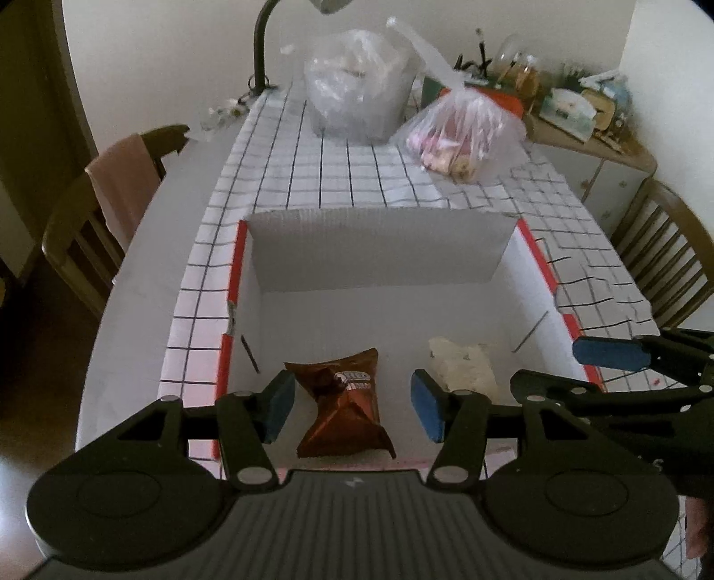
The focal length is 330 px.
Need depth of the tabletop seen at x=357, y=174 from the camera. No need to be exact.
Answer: 53 centimeters.
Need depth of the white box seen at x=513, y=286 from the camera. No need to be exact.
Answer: 34 centimeters.
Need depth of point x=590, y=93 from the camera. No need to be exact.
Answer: 70 centimeters.
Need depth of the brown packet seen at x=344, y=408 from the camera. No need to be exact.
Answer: 24 centimeters.
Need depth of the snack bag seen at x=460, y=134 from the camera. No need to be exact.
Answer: 49 centimeters.
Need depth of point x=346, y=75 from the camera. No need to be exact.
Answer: 50 centimeters.
